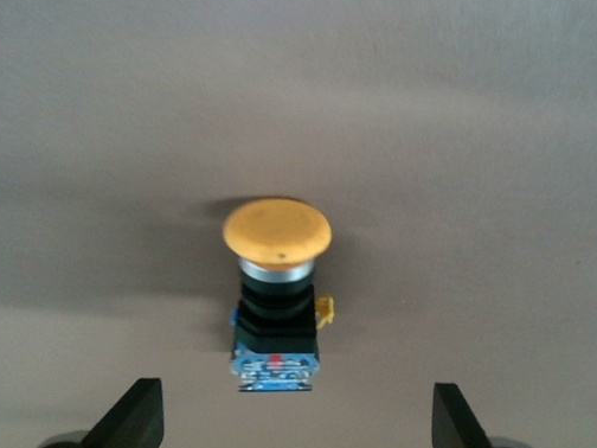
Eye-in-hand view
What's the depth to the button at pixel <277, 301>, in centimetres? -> around 17.6 cm
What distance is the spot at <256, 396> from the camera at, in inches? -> around 9.5 in
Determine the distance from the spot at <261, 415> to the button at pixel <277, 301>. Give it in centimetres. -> around 10.4 cm
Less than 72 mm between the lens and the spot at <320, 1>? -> nope
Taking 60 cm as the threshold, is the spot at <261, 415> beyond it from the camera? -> nope
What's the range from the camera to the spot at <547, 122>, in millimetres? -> around 172 mm
